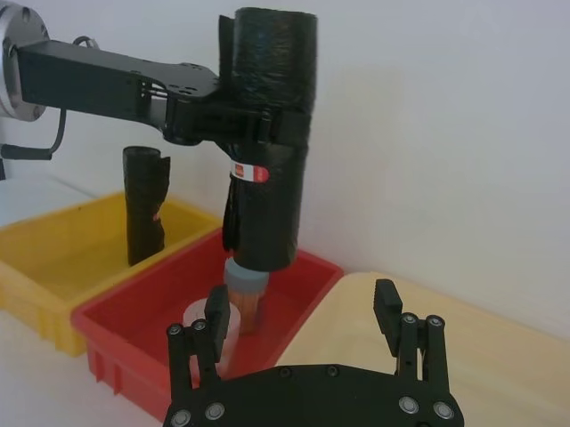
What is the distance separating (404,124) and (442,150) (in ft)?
0.165

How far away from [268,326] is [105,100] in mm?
304

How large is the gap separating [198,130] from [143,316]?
0.863 ft

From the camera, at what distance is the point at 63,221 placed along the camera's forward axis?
1.551ft

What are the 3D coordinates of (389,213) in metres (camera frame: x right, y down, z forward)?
(0.128, -0.001, 0.436)

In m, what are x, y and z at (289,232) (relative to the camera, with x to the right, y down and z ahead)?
(0.003, 0.015, 0.283)

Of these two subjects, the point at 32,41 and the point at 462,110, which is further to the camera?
the point at 462,110

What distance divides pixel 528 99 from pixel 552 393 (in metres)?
0.306

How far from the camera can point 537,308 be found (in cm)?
37.5

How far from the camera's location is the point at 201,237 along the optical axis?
1.498 ft

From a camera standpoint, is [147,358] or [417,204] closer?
[147,358]

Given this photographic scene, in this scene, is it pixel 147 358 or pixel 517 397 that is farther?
pixel 517 397

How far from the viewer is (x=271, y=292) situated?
18.54 inches

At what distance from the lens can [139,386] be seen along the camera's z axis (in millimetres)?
294

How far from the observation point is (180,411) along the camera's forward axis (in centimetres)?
10.1

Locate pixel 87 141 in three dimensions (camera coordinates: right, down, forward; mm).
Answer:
(-366, -132, 638)

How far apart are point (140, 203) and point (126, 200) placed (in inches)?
0.90

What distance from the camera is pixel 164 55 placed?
514 millimetres

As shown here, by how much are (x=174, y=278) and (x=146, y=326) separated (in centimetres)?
6.0

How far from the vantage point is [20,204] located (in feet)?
1.978

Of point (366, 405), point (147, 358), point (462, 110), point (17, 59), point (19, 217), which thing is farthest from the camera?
point (19, 217)

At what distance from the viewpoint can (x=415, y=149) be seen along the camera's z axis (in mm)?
395

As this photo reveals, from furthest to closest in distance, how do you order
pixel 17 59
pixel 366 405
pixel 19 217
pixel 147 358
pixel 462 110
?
pixel 19 217 > pixel 462 110 > pixel 147 358 > pixel 17 59 > pixel 366 405
